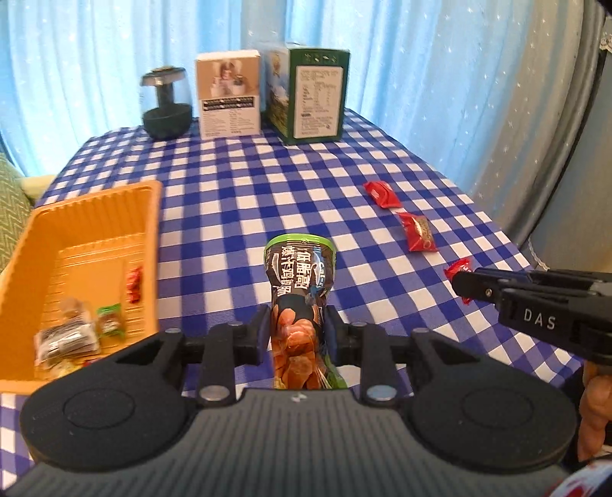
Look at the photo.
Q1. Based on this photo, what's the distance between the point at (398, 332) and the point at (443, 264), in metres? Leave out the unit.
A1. 0.135

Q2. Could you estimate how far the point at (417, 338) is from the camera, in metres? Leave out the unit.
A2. 0.087

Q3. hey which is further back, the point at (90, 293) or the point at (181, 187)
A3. point at (181, 187)

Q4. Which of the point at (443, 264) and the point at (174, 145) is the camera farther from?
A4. point at (174, 145)

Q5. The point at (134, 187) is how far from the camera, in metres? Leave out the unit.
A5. 0.334

